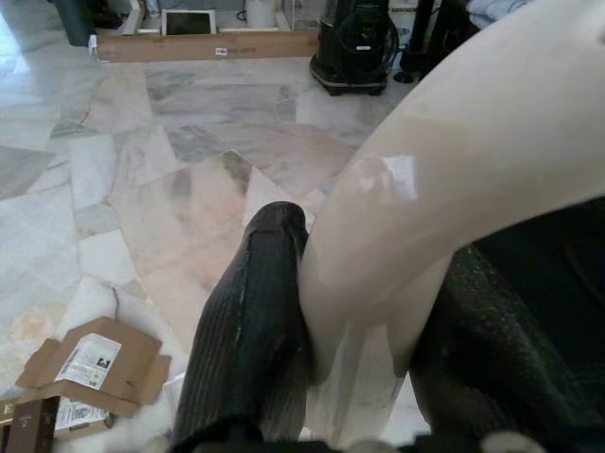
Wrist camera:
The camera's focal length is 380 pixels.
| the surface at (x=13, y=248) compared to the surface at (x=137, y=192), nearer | The surface at (x=13, y=248) |
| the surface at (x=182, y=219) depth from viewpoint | 1058mm |
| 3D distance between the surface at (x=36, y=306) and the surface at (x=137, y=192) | 396mm |
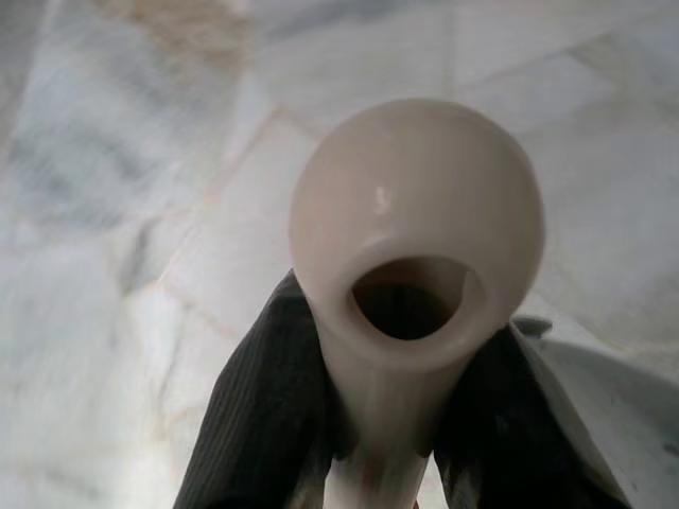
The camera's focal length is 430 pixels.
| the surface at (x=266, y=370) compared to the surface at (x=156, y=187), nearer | The surface at (x=266, y=370) |
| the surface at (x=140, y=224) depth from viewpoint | 661mm |
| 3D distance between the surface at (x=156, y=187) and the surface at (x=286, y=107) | 246mm |
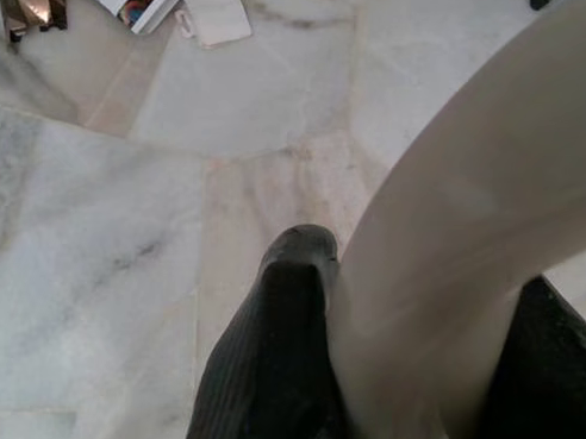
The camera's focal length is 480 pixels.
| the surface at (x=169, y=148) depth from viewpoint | 746mm |
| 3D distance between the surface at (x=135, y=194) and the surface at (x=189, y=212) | 86mm |
